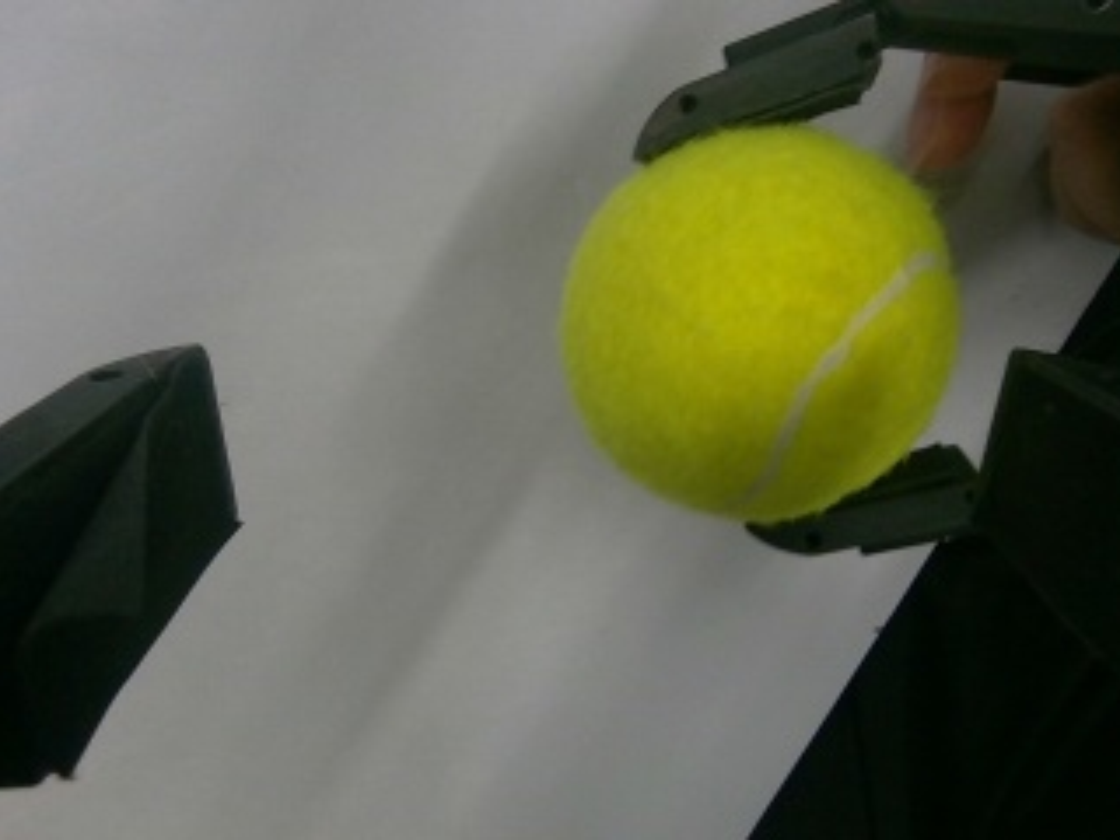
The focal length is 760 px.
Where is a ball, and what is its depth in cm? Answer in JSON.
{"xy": [757, 306], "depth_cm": 10.3}
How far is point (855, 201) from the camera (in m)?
0.107
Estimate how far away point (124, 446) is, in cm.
7.0
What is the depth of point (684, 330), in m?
0.107
